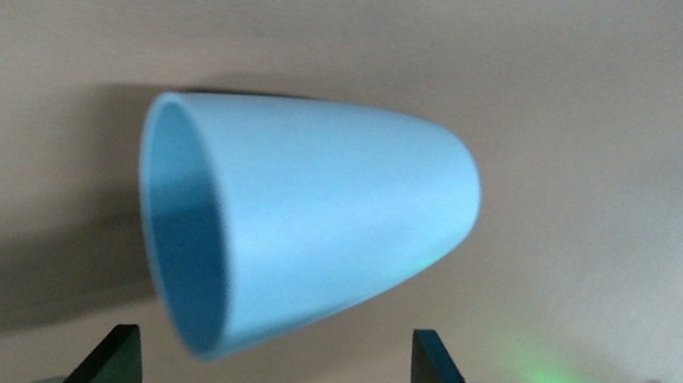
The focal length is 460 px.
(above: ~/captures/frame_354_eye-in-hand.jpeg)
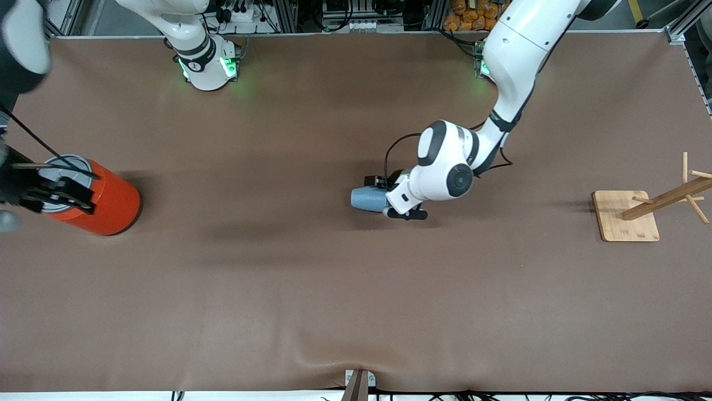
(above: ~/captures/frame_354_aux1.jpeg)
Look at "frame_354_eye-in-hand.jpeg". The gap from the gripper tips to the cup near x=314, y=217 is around eight centimetres.
